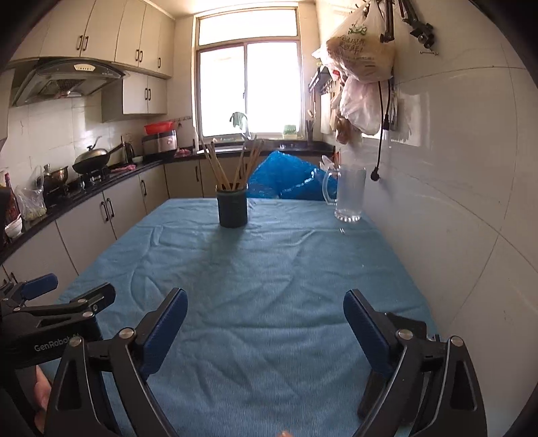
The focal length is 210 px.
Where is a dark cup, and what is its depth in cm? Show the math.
Location: (232, 202)
Edge pixels: (218, 209), (246, 207)
Span in the image = sqrt((246 - 218)**2 + (209 - 207)**2) = 28 px
Actual span ~ 7.1 cm
Distance = focal length * actual span / span in the image = 210 * 7.1 / 28 = 53.2 cm
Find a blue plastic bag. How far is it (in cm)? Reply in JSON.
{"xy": [282, 176], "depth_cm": 92.6}
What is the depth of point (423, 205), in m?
0.427
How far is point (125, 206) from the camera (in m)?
1.156
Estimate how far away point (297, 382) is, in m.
0.185
